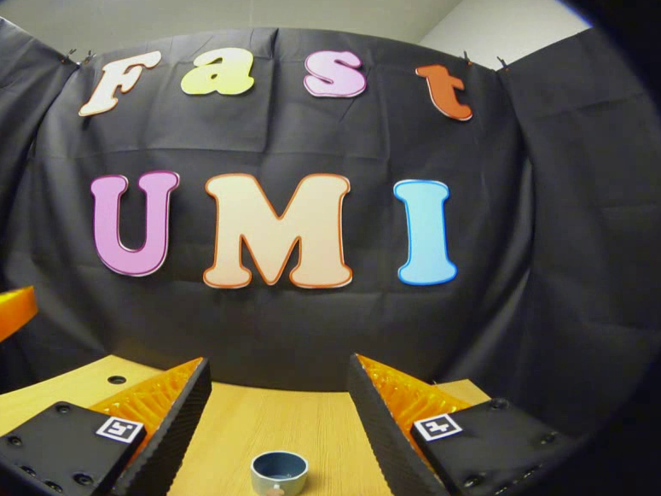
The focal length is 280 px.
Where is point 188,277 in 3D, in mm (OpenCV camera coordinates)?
(-358, 90, 625)

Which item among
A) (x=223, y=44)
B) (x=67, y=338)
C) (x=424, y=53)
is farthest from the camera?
(x=424, y=53)

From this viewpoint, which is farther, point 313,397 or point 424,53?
point 424,53

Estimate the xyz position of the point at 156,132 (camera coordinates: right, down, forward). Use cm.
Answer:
(-46.4, -36.4, 57.7)

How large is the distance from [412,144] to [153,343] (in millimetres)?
992

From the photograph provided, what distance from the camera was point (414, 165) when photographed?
71.2 cm

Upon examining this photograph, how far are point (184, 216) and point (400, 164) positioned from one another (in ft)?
1.956

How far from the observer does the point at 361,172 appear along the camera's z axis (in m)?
0.690

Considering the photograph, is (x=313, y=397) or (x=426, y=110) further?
(x=426, y=110)

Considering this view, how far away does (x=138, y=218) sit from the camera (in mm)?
588

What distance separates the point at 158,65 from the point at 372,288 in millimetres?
996

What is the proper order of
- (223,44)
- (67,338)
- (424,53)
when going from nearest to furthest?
(67,338) → (223,44) → (424,53)

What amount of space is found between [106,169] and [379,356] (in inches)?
37.00

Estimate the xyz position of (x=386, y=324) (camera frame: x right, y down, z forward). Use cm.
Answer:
(15.0, 22.1, 66.9)

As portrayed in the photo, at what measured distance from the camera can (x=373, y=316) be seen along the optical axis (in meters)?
0.667

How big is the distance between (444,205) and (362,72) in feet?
1.852

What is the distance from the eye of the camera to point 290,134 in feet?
2.229

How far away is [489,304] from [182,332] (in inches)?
34.40

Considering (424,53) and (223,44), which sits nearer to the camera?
(223,44)

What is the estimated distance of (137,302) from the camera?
60.6 centimetres

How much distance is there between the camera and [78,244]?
506 mm

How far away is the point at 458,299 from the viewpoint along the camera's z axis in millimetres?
683

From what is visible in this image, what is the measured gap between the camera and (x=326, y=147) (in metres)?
0.687
